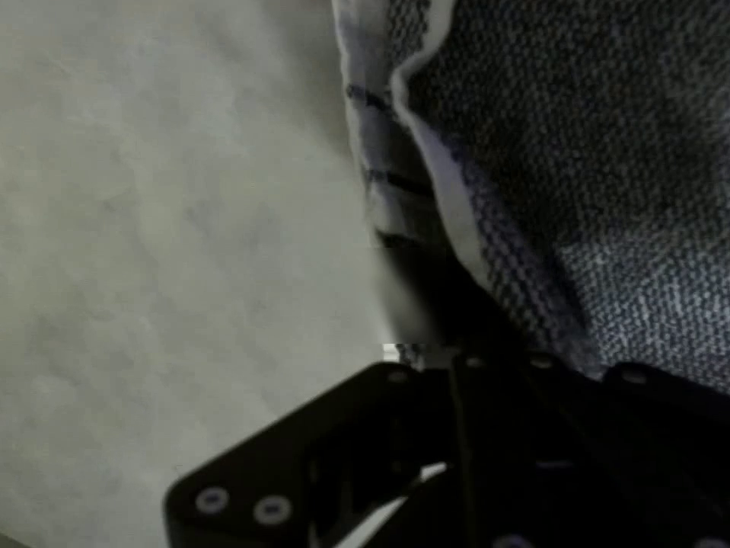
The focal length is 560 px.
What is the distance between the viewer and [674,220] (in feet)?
0.59

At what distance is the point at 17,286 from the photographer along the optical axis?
0.38 metres

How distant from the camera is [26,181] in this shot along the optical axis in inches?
13.45

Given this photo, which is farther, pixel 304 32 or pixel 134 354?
pixel 134 354

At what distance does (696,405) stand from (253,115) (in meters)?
0.22

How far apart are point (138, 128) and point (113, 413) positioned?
20.4 cm

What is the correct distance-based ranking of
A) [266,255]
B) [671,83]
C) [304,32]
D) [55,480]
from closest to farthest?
[671,83] < [304,32] < [266,255] < [55,480]

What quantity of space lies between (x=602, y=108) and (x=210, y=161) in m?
0.19

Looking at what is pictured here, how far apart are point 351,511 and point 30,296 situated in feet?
1.15

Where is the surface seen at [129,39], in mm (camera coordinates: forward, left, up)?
(278, 116, 115)

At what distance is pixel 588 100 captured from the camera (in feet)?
0.59

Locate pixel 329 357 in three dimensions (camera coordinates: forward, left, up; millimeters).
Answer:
(296, 19, -44)

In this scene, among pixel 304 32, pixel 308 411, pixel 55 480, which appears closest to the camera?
pixel 308 411

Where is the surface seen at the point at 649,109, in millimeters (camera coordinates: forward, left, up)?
(175, -90, 52)

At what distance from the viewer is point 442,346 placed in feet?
0.56

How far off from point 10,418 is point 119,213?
23.5cm

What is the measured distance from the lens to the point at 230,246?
11.70 inches

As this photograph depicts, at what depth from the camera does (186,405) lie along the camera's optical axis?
0.36 meters

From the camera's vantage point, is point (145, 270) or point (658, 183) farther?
point (145, 270)

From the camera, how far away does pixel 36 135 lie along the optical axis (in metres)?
0.33

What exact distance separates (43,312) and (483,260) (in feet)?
1.09

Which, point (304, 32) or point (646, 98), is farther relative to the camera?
point (304, 32)

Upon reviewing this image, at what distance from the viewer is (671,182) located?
177 mm
